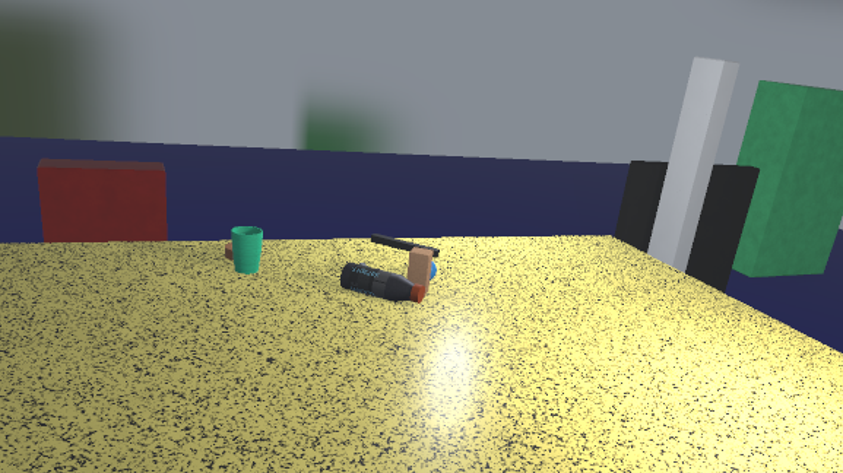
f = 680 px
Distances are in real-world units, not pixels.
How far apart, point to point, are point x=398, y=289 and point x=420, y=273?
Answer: 6.3 centimetres
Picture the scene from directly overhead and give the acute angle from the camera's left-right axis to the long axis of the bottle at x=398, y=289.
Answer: 23 deg
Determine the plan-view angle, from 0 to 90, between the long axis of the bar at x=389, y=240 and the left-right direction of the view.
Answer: 25 deg
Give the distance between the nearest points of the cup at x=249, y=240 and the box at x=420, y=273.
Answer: 24.9 centimetres
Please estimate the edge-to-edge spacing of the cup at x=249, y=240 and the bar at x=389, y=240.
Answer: 27.9 centimetres
